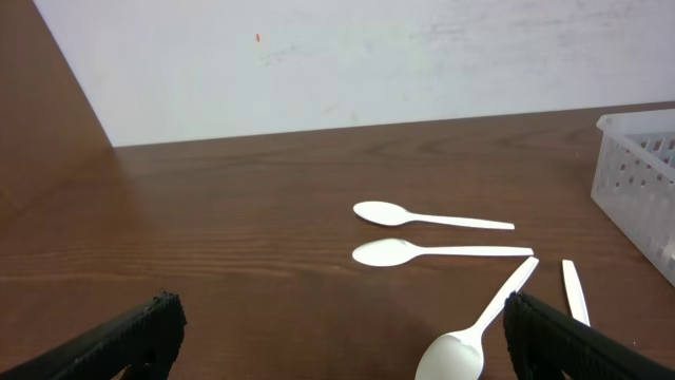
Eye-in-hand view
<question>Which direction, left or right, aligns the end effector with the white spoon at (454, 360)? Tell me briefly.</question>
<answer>Right, that's it.</answer>
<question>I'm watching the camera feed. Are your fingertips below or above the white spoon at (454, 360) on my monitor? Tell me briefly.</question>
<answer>The fingertips appear above the white spoon at (454, 360) in the image.</answer>
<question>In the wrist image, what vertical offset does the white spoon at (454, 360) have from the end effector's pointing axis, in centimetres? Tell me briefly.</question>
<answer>Should be 14.1 cm down.</answer>
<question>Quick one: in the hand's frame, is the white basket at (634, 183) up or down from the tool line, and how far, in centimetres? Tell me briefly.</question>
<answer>Move 5.2 cm down.</answer>
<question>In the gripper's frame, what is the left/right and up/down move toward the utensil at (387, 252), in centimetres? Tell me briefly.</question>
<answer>Go 4.8 cm right and 13.4 cm down.</answer>
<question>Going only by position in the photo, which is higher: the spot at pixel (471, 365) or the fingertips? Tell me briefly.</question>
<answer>In the photo, the fingertips appear higher than the spot at pixel (471, 365).</answer>
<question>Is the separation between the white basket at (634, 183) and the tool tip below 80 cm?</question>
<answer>yep</answer>
